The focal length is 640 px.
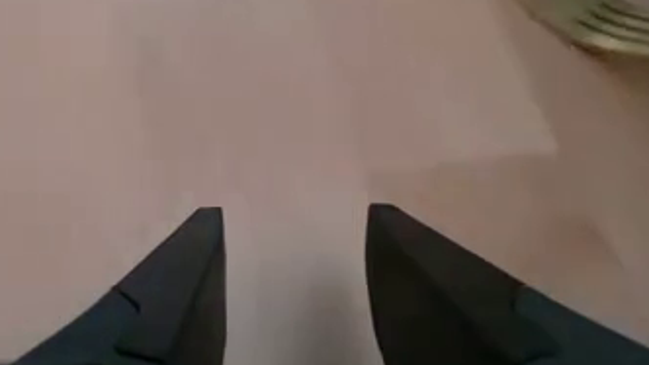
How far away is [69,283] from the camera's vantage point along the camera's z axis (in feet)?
0.366

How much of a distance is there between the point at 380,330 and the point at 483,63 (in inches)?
3.31

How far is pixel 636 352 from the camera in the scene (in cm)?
6.8

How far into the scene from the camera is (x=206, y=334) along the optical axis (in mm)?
79

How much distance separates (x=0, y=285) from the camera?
108 mm

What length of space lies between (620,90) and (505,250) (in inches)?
2.30

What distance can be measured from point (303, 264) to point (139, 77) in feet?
0.176

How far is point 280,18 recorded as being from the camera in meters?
0.152

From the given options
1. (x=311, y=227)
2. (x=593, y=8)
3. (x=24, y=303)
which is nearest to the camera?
(x=24, y=303)

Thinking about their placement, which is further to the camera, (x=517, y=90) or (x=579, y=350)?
(x=517, y=90)

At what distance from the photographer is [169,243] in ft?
0.291

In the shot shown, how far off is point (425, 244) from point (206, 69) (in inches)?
2.78

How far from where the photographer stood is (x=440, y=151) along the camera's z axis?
145 millimetres

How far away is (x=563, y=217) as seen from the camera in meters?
0.145

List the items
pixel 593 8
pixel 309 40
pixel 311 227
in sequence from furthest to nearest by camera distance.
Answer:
pixel 593 8
pixel 309 40
pixel 311 227

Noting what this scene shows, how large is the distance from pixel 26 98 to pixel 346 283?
0.075m

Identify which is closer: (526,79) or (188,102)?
(188,102)

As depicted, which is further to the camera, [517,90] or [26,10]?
[517,90]

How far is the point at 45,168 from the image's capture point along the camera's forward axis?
12.0 cm

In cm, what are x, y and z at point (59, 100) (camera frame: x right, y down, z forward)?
(-5.6, -1.7, 12.8)

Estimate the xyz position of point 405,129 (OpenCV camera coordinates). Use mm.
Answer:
(17, -12, 145)

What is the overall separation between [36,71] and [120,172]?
31 mm

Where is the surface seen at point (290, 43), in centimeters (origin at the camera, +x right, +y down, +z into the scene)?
(-0.8, -3.3, 14.9)
